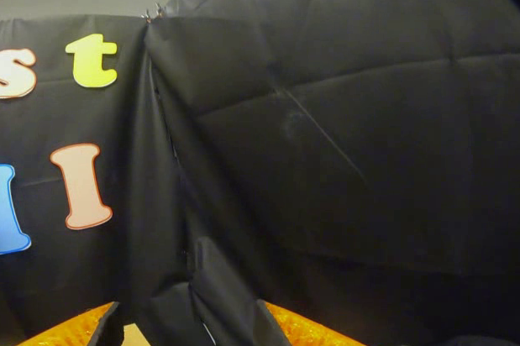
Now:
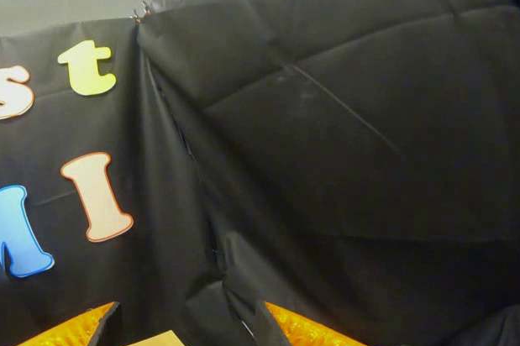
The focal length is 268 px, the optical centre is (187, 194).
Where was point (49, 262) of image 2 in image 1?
[26, 243]
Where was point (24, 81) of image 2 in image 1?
[30, 64]
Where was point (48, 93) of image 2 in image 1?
[50, 80]
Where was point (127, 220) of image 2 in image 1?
[106, 212]
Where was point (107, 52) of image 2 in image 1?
[113, 48]
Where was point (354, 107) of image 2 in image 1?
[335, 136]
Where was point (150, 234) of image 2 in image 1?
[126, 229]
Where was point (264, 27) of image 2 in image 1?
[267, 50]
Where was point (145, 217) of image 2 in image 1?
[124, 211]
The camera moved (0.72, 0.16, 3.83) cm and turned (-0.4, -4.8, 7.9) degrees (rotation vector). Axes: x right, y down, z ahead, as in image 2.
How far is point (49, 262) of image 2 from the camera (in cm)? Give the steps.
Same point in image 1: (26, 243)
Lens distortion: too large to triangulate
Estimated depth ~ 67.4 cm
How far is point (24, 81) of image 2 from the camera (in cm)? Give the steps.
Same point in image 1: (30, 64)
Lens distortion: too large to triangulate
Estimated depth ~ 68.3 cm
